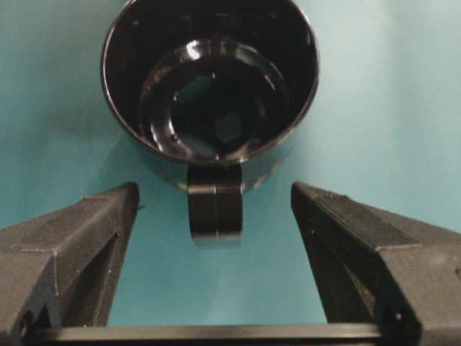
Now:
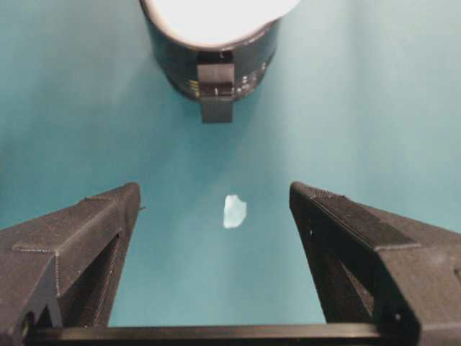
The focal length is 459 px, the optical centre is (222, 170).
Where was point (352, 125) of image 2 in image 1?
hidden
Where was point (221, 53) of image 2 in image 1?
[223, 168]
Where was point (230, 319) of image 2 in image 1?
out of view
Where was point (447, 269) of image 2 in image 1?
on the gripper
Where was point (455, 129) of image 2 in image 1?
out of view
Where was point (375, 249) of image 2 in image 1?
on the gripper
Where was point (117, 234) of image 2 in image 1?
on the gripper
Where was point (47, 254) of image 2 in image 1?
on the gripper
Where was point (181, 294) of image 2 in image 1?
out of view
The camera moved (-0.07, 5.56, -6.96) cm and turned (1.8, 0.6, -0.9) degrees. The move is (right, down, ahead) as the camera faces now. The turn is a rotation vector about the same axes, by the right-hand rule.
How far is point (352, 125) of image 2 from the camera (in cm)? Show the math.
Match in image 1: hidden, so can't triangulate
Depth ≈ 26.5 cm
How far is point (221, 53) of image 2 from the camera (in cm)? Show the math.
Match in image 1: (223, 168)
Lens distortion: small
Without the rotation = (223, 168) rotated by (-1.8, -0.6, 0.9) degrees = (218, 182)
Disparity in y = 182 - 53 = 129 px
Pixels from centre = 182 - 170 = 12 px
Depth = (focal length · move down - pixels from centre · move ahead) / disparity = (459 · 5.56 - 12 · (-6.96)) / 129 = (2552.04 - (-83.52)) / 129 = 2635.56 / 129 = 20.4 cm
